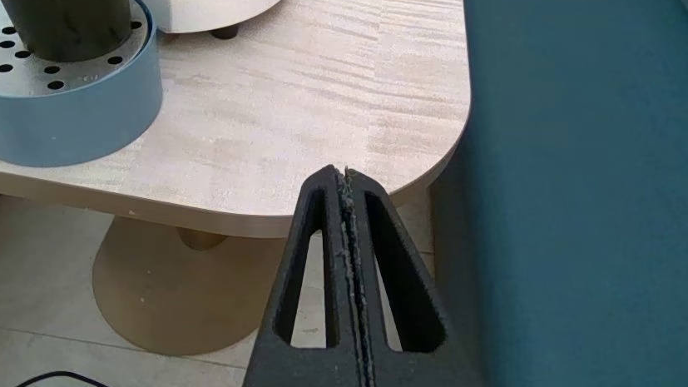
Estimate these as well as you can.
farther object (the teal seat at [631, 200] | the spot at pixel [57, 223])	The spot at pixel [57, 223]
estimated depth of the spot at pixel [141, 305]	93.7 centimeters
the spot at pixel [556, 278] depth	59.7 centimeters
